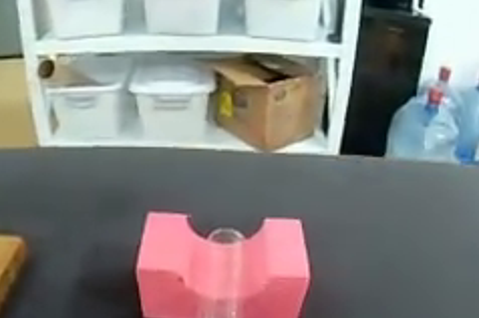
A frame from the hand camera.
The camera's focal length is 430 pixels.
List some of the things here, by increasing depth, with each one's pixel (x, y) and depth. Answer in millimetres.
- cardboard box: [272, 103]; 1430 mm
- white plastic bin: [172, 99]; 1477 mm
- white plastic bin: [95, 111]; 1537 mm

